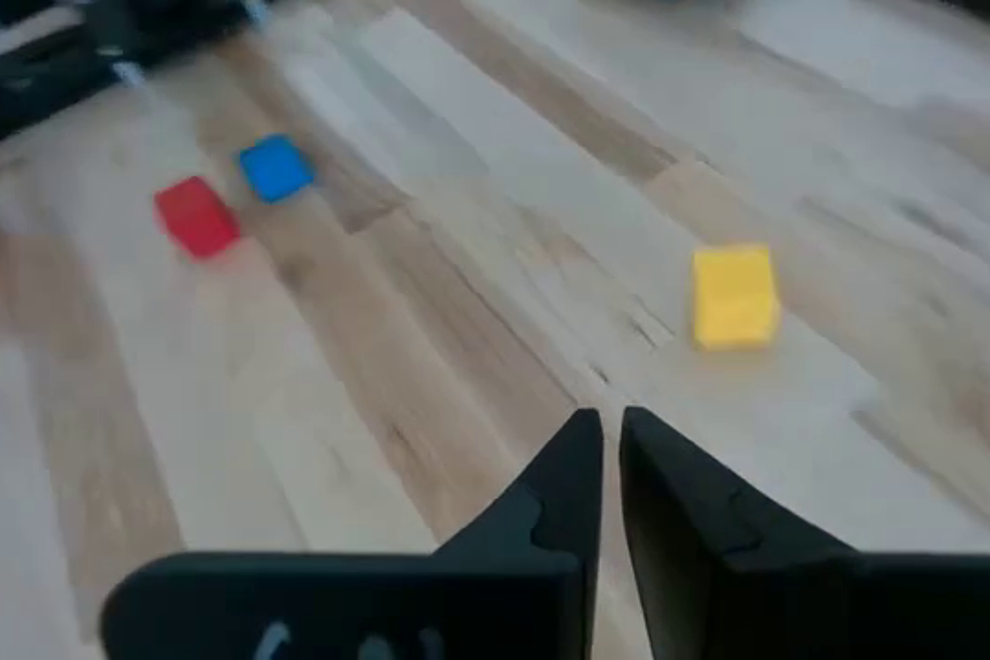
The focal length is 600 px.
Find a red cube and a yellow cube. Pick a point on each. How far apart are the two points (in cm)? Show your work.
Red cube: pixel (195, 215), depth ≈ 31.6 cm
Yellow cube: pixel (734, 296), depth ≈ 23.0 cm
Difference in the image plane ≈ 26.7 cm
Depth difference = 31.6 − 23.0 = 8.6 cm
Total distance = √(difference in the image plane² + depth difference²) = √(26.7² + 8.6²) = 28.1 cm
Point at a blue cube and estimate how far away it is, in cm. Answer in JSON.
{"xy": [277, 165], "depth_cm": 34.2}
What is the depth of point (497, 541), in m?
0.060
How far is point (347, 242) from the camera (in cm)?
32.0
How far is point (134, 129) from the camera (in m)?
0.419
